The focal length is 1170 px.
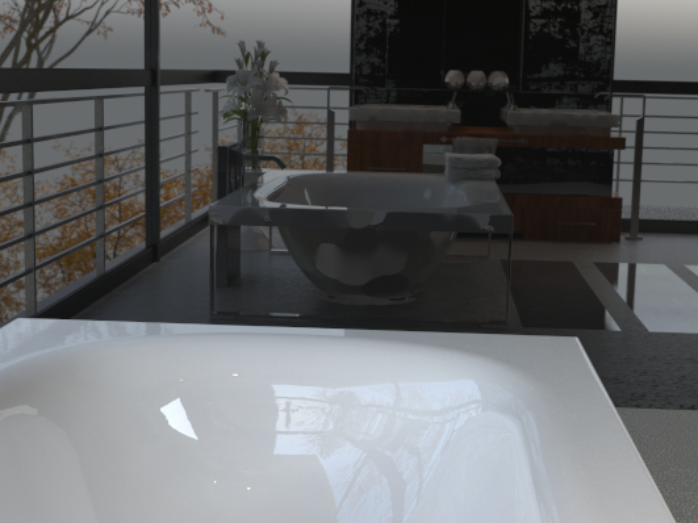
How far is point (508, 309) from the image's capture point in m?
3.89

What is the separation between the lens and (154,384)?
2.54 meters

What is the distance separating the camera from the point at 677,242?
3.81 metres

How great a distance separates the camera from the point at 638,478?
1756mm

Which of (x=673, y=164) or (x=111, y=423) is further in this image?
(x=673, y=164)

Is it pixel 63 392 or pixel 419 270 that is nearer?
pixel 63 392

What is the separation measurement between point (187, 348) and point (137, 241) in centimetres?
142

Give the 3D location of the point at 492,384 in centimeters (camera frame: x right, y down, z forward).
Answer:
(29, 25, 237)

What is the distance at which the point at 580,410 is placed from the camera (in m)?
2.11

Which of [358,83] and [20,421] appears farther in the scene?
[358,83]

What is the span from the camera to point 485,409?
91.7 inches

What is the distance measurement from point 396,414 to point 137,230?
1.71 m

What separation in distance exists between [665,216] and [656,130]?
0.28m

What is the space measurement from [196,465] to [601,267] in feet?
5.91

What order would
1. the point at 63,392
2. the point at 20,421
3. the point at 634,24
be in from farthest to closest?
the point at 634,24
the point at 63,392
the point at 20,421

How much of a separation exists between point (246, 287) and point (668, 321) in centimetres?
142

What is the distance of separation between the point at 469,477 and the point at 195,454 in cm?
63

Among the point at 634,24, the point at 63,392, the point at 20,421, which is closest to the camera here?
the point at 20,421

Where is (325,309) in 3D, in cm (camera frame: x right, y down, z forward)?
(-8, 16, 394)

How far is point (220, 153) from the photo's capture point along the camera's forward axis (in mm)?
3878

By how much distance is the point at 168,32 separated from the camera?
12.6 feet

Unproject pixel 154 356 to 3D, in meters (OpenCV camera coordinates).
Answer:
(-0.43, 0.21, 2.57)

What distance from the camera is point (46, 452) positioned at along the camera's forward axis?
7.57ft
